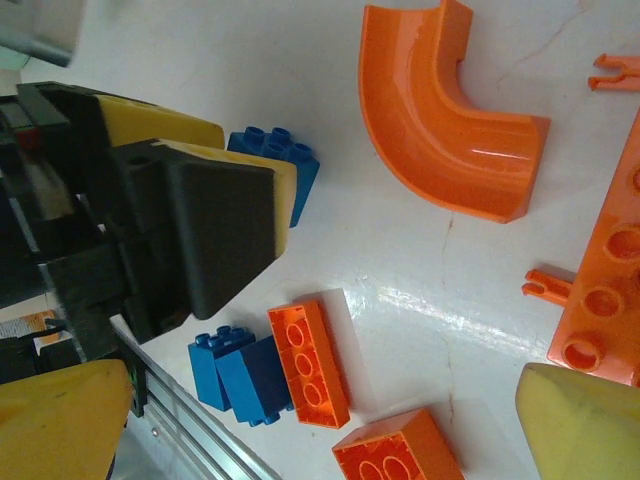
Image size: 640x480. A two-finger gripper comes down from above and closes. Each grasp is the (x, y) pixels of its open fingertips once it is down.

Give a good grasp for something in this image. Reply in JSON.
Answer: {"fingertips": [[256, 318], [288, 429]]}

